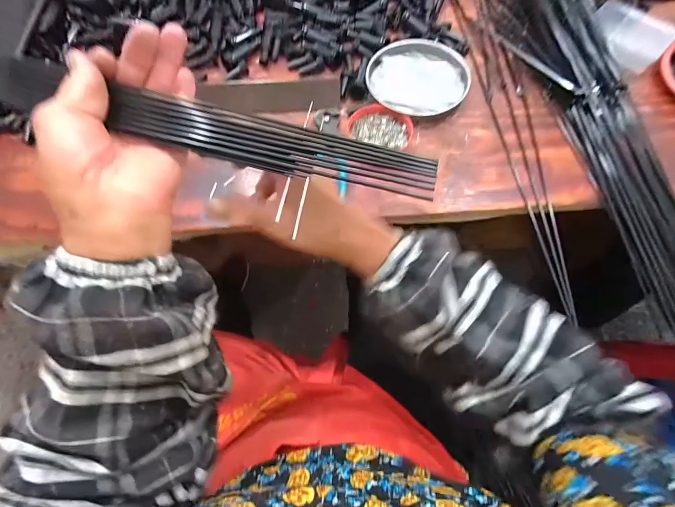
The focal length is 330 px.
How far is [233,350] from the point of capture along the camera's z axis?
560 millimetres

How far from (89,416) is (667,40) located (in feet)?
2.463

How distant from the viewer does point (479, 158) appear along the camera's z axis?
1.355ft

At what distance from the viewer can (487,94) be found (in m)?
0.450

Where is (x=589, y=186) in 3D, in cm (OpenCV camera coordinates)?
(29.6, -7.8, 39.1)

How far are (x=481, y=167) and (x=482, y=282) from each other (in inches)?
8.08

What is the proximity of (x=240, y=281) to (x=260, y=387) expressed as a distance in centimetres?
76.7

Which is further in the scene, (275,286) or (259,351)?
(275,286)

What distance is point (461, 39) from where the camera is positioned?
48.0 cm

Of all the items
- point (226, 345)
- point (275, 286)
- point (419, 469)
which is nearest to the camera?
point (419, 469)

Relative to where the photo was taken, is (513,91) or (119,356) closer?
(119,356)

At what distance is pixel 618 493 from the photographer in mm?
174

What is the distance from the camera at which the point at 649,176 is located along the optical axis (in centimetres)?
37.3

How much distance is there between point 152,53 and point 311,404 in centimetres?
37.9

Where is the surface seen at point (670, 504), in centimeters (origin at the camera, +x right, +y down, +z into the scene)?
(16.7, 12.6, 16.7)

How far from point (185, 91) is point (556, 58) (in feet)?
1.538

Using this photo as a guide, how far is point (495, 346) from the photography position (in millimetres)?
238

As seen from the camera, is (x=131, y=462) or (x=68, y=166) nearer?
(x=68, y=166)

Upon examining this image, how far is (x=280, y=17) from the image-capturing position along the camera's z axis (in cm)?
51.5

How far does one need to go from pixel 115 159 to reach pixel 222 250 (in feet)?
3.361

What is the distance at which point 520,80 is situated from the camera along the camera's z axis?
0.455 meters

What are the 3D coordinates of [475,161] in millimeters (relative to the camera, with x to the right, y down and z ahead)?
(171, -114, 412)

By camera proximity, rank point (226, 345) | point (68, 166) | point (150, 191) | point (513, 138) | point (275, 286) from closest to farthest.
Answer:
point (68, 166), point (150, 191), point (513, 138), point (226, 345), point (275, 286)
